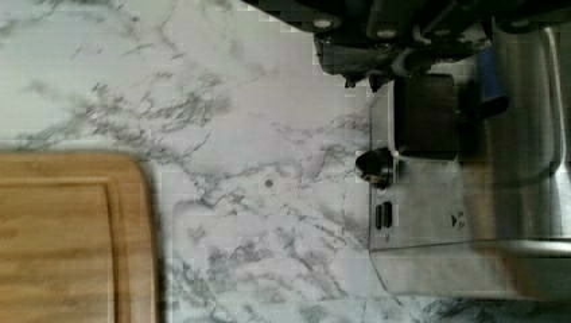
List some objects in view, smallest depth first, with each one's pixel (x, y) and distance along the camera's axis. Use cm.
stainless steel appliance: [493, 220], 16.4 cm
wooden cutting board: [77, 242], 27.7 cm

